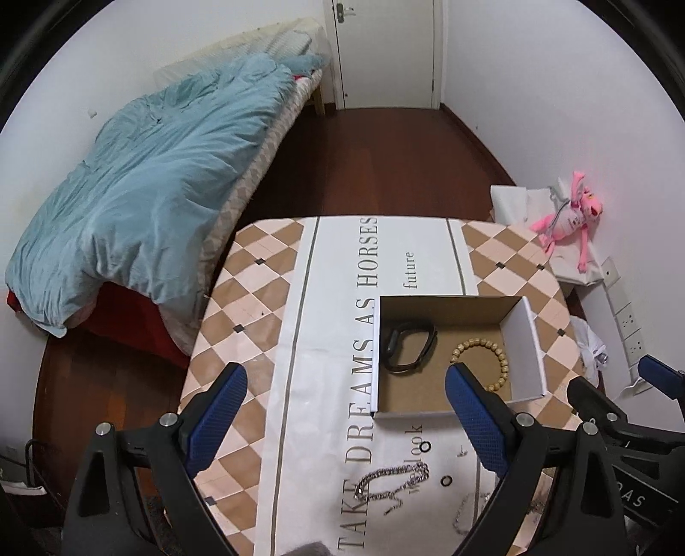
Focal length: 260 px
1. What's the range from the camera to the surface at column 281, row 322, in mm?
Maybe 344 millimeters.
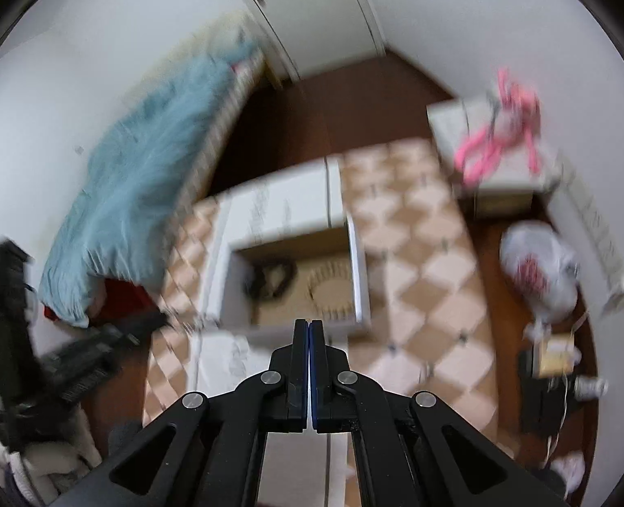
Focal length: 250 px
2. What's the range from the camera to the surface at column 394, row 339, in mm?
Maybe 269 millimeters.
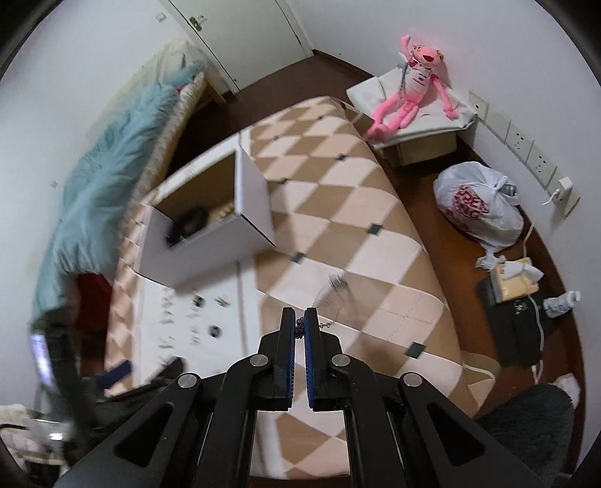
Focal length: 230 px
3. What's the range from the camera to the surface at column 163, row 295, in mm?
Maybe 313 millimeters.
